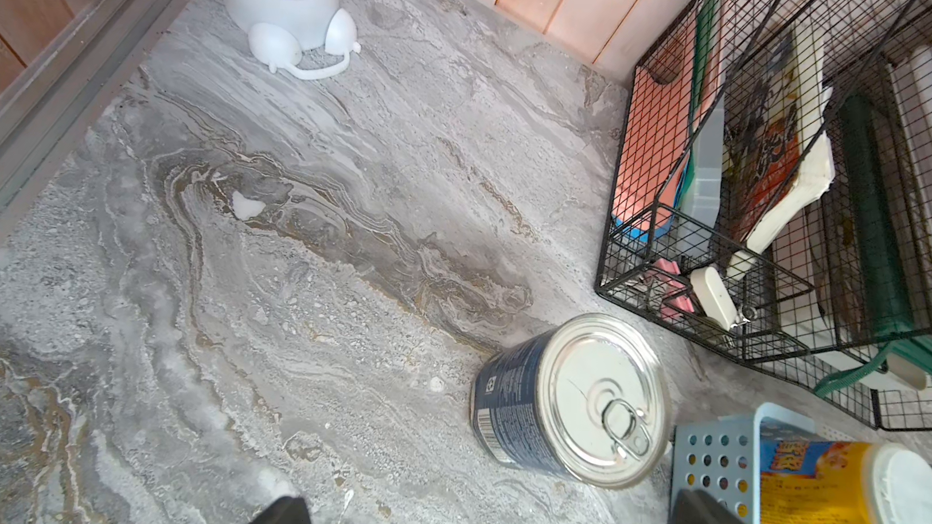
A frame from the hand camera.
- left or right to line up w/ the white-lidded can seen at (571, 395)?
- From what I can see, right.
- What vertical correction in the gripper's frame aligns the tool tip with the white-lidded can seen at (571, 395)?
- It's 0.051m down.
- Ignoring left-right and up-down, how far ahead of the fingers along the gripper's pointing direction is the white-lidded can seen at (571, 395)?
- Looks like 0.094m.
